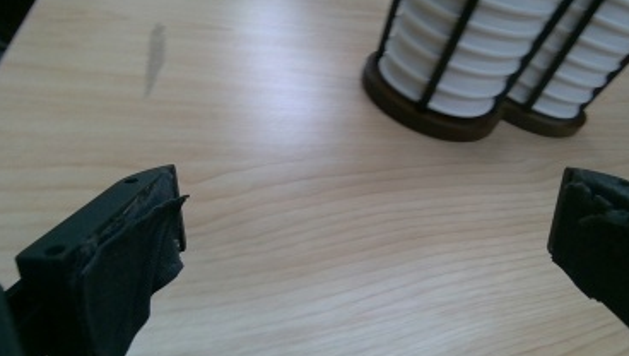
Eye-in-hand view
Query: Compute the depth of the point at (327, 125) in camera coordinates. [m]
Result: ~0.227 meters
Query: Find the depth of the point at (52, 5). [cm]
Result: ~25.2 centimeters
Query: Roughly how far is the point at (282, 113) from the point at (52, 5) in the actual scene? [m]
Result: ~0.178 meters
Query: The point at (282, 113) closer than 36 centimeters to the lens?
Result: yes
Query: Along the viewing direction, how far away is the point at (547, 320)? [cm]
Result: ~16.1 centimeters
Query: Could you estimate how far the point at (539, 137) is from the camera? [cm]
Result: ~28.0 centimeters
